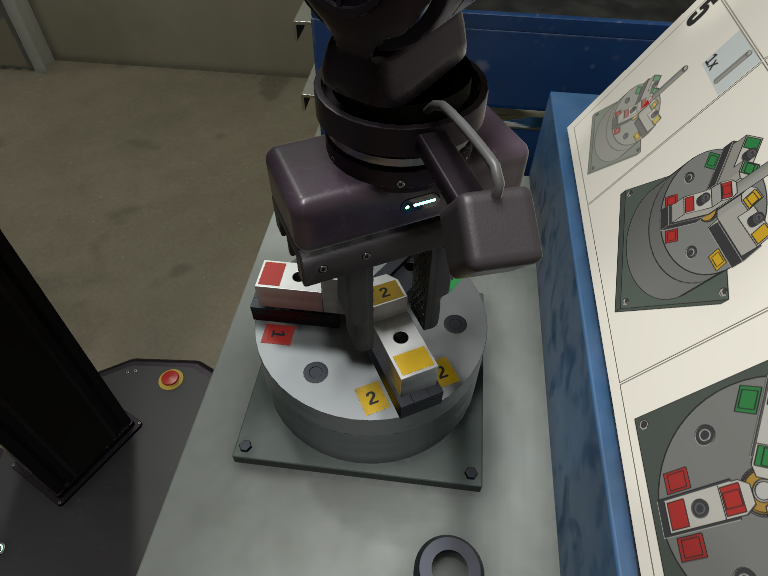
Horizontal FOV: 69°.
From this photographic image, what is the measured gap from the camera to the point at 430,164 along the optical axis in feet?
0.641

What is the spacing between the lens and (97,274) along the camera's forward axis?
163.8cm

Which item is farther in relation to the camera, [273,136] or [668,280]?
[273,136]

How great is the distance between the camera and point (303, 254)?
0.788 feet

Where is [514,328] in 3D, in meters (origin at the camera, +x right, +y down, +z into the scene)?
(0.110, 0.034, 0.472)

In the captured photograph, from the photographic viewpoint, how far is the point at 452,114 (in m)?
0.179

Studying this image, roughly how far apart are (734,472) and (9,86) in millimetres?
2841

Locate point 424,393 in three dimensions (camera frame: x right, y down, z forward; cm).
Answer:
(2.4, 6.3, 33.2)

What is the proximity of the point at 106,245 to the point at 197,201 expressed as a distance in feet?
1.026

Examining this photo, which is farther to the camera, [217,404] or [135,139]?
[135,139]

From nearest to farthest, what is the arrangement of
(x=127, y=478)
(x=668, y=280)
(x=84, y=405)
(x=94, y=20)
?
(x=668, y=280) → (x=84, y=405) → (x=127, y=478) → (x=94, y=20)

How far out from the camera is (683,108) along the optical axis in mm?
360

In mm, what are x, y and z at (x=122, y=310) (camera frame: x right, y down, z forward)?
(-724, 62, 1551)

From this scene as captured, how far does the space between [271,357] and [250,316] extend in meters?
0.122

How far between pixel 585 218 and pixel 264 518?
30.3cm

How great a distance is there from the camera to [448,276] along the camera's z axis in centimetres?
31.3

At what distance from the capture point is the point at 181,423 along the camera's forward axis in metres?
1.044

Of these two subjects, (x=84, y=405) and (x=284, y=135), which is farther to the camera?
(x=284, y=135)

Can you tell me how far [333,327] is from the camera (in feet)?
1.248

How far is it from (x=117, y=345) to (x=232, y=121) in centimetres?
106.2

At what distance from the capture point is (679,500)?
9.82 inches

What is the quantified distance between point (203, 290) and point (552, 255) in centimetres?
132.1

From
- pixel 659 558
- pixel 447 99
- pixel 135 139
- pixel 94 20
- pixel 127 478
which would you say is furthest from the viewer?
pixel 94 20
